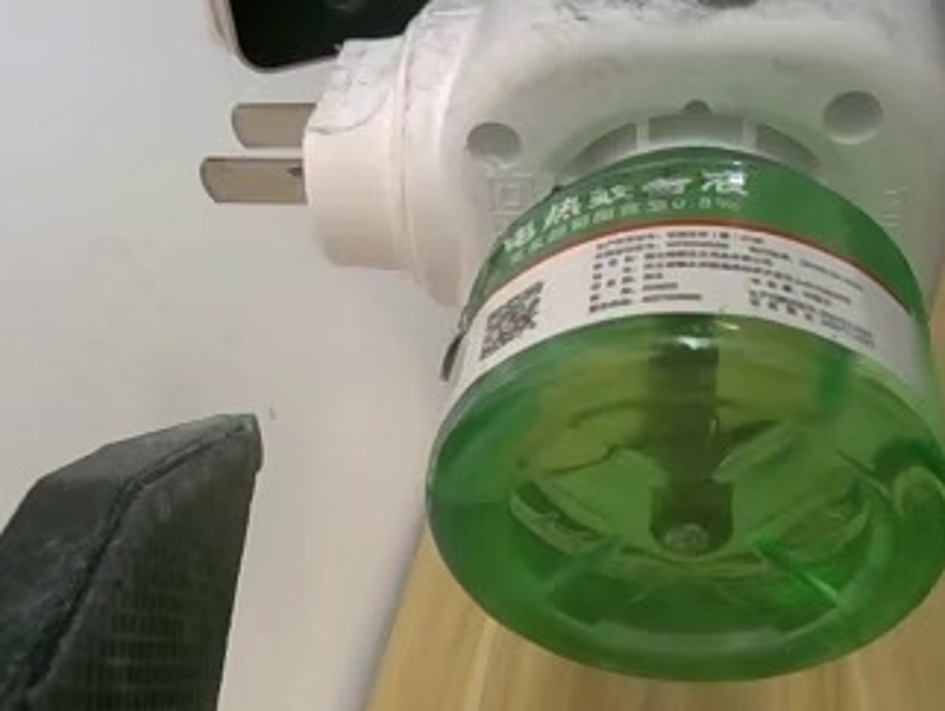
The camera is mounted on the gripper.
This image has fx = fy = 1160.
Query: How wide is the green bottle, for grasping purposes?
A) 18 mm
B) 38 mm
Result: B) 38 mm
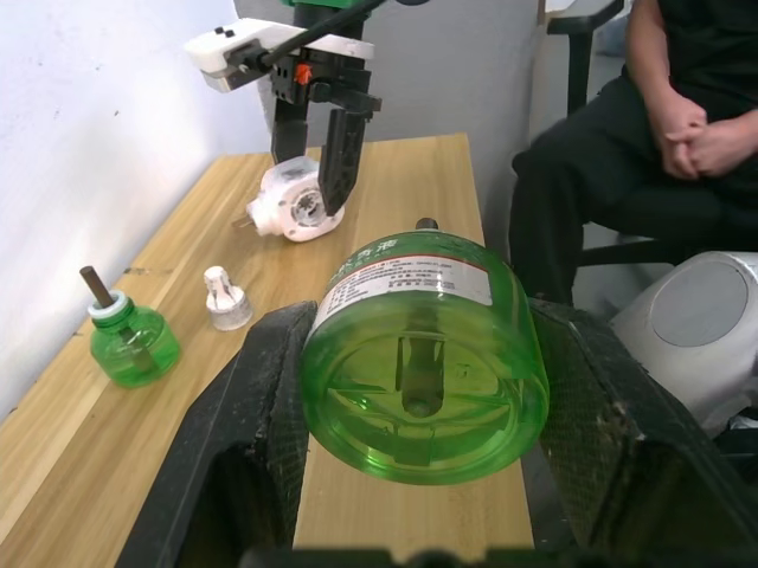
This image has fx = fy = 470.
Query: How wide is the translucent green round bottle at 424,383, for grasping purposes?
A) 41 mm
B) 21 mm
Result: A) 41 mm
